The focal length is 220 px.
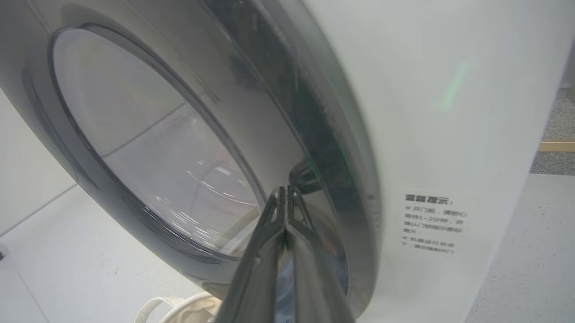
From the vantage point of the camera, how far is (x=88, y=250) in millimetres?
1030

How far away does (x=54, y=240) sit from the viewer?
1.19 metres

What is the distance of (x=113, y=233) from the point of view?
109.7 centimetres

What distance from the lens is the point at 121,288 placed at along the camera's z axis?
78.8 cm

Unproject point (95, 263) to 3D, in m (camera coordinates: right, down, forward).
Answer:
(-0.839, 0.455, 0.947)

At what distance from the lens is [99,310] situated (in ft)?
2.38

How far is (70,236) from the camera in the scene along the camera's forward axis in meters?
1.19

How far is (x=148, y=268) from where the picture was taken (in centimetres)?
84.1

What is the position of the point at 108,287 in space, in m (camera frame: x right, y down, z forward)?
(-0.669, 0.481, 0.809)

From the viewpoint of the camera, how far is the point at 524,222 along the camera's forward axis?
576mm

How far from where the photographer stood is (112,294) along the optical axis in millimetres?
775

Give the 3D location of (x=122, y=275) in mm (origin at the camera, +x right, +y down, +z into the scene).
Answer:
(-634, 449, 842)
